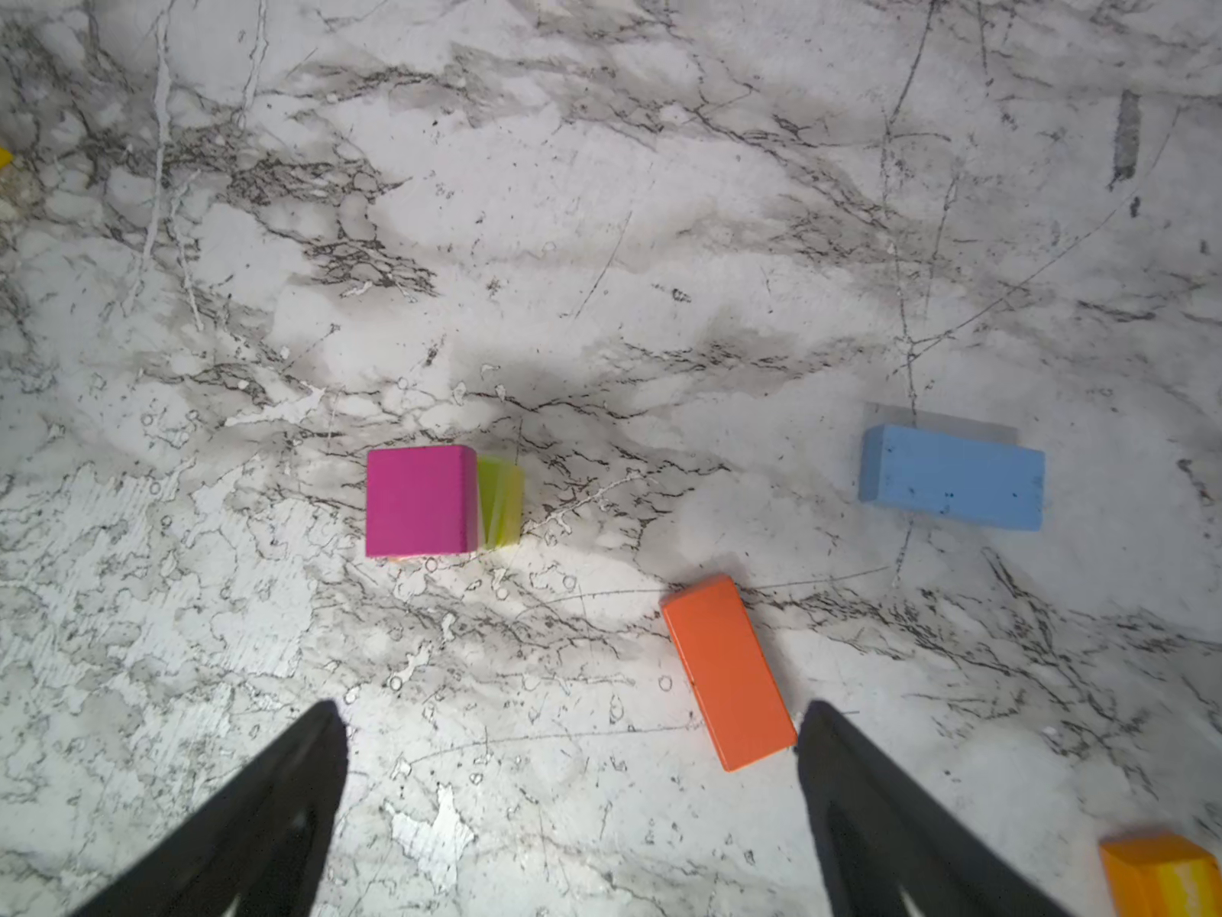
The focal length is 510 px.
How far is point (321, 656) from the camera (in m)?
0.218
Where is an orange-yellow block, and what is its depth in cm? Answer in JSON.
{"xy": [1164, 876], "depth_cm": 17.4}
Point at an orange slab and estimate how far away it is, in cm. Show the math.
Position in the image: (746, 717)
Opposite edges: (693, 686), (764, 657)
Span in the image = √((764 − 693)² + (686 − 657)²) = 77 px
Actual span ≈ 2.9 cm
Distance from the camera = focal length × actual span / span in the image = 510 × 2.9 / 77 = 19.2 cm
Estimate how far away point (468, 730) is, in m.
0.210
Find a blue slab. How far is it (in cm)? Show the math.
Position in the image: (935, 472)
Opposite edges: (946, 517), (960, 437)
Span in the image = √((960 − 946)² + (517 − 437)²) = 81 px
Actual span ≈ 2.9 cm
Distance from the camera = focal length × actual span / span in the image = 510 × 2.9 / 81 = 18.3 cm
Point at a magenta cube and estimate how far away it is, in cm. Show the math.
Position in the image: (421, 482)
Opposite edges: (366, 503), (477, 499)
Span in the image = √((477 − 366)² + (503 − 499)²) = 111 px
Actual span ≈ 3.2 cm
Distance from the camera = focal length × actual span / span in the image = 510 × 3.2 / 111 = 14.7 cm
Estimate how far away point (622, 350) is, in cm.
22.8
